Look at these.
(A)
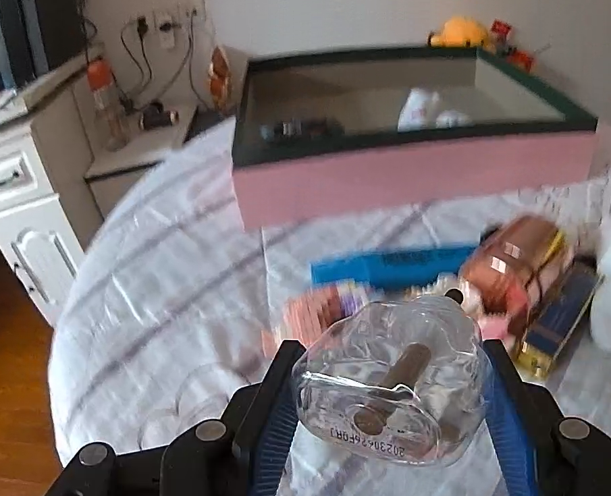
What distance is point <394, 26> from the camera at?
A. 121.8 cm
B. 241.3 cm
A. 121.8 cm
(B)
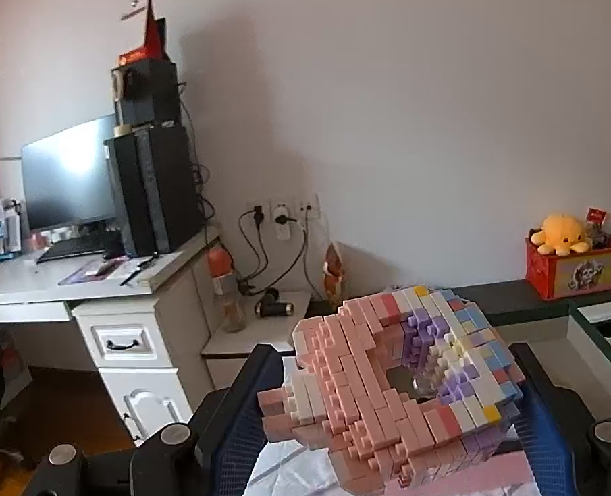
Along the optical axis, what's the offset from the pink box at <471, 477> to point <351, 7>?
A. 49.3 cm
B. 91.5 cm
B. 91.5 cm
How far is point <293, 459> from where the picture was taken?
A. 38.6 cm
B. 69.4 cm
A. 38.6 cm
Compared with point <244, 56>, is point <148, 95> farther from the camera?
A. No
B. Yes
A. No
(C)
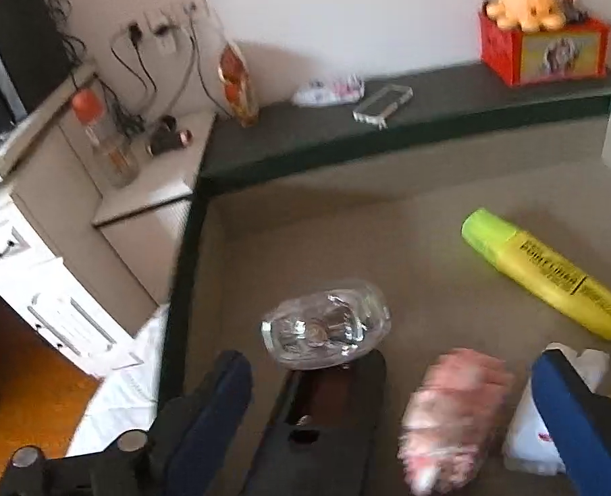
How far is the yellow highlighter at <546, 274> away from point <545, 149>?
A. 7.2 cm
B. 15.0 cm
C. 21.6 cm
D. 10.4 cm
D. 10.4 cm
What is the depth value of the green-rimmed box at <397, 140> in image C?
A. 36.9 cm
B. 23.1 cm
B. 23.1 cm
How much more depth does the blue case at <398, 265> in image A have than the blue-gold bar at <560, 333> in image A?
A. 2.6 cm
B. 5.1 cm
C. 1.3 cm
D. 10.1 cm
B. 5.1 cm
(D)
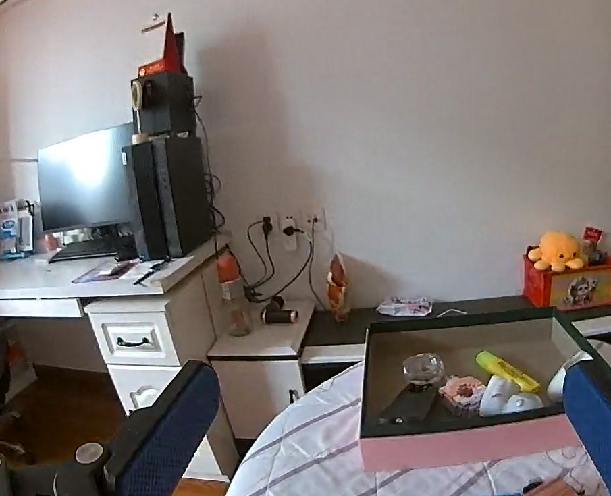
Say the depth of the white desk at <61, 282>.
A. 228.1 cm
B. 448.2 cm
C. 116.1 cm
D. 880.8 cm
C. 116.1 cm
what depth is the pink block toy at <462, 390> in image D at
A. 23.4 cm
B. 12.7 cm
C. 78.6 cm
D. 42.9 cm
D. 42.9 cm
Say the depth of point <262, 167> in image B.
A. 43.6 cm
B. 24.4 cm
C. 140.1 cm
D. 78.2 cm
C. 140.1 cm
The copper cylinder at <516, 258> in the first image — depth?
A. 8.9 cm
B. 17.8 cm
B. 17.8 cm
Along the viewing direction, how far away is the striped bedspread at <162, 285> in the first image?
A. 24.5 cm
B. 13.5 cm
A. 24.5 cm
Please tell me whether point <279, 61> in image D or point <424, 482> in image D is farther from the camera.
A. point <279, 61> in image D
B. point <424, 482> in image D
A. point <279, 61> in image D
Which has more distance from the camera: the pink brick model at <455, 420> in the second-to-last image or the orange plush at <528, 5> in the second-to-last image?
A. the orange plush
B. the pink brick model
A. the orange plush
